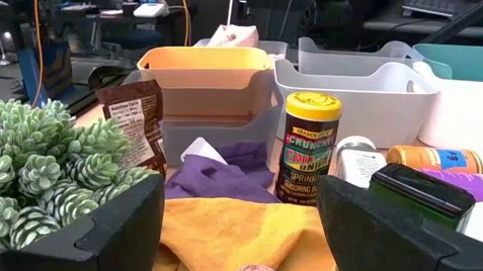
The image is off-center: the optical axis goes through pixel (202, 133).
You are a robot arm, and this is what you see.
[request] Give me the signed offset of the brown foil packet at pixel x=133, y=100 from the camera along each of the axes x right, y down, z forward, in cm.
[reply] [-5.6, -2.7, 26.5]
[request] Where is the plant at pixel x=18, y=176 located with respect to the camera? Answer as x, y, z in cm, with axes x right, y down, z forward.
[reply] [-9.6, 2.2, 17.1]
